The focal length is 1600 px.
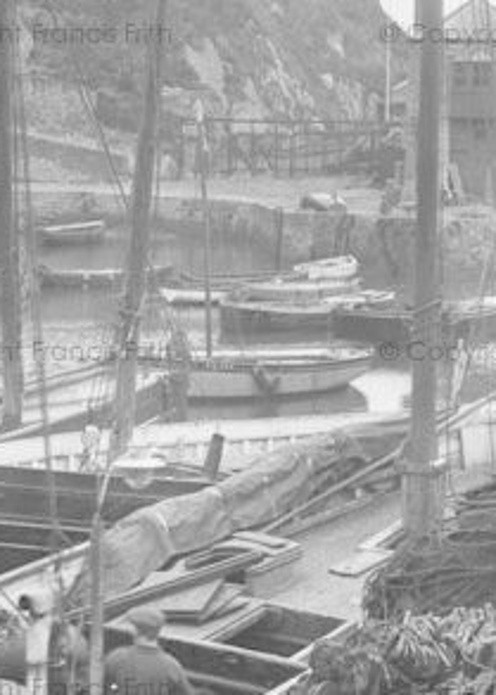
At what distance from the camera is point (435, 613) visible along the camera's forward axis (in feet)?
26.2

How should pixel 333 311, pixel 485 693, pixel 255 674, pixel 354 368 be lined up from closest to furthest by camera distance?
pixel 485 693 → pixel 255 674 → pixel 354 368 → pixel 333 311

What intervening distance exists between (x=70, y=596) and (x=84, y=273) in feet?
142

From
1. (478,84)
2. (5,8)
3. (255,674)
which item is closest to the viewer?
(255,674)

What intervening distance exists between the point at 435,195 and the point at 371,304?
3814 cm

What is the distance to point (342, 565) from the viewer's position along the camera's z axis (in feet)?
43.8

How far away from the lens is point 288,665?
10578mm

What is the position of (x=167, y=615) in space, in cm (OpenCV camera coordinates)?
(-59, 195, 1164)

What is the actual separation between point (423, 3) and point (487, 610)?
5246 mm

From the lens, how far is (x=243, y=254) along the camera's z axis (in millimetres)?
70059

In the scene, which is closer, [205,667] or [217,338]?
[205,667]

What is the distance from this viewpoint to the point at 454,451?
18892 mm

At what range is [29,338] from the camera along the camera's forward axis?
148ft

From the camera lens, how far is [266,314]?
48.4 meters

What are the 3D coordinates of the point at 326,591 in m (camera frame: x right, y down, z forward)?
(0.64, 1.98, 12.92)

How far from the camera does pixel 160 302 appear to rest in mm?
28668

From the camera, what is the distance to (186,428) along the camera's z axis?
895 inches

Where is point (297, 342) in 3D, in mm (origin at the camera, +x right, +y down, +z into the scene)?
(1477, -140, 47228)

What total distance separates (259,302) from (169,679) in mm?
40818

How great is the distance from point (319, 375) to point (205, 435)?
1556cm

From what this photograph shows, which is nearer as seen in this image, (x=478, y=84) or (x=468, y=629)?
(x=468, y=629)

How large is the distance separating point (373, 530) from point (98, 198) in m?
60.6
